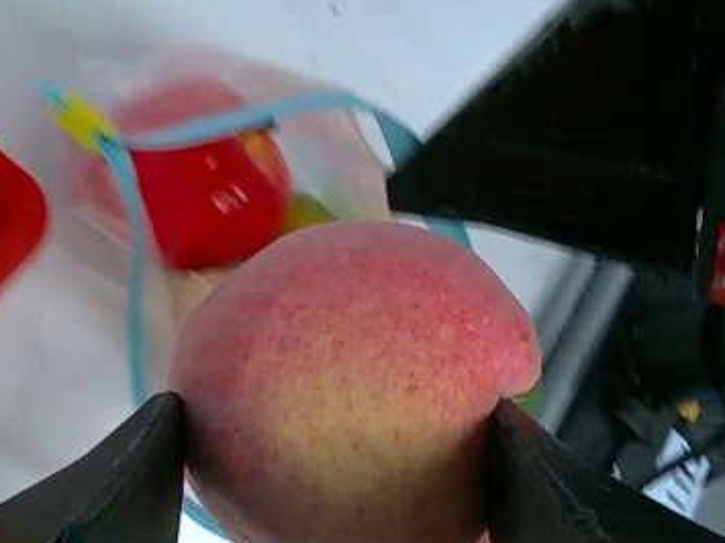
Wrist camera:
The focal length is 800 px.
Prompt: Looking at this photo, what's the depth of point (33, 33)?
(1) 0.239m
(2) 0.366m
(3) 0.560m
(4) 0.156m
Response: (2)

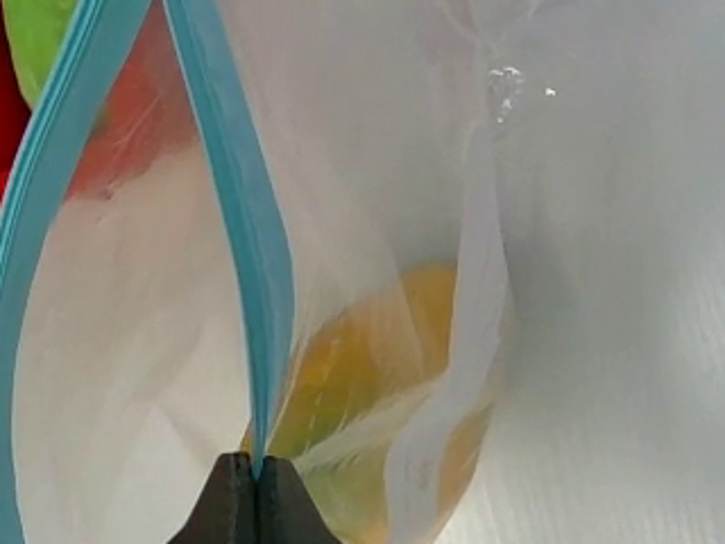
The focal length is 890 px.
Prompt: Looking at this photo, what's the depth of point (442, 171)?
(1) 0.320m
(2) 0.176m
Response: (1)

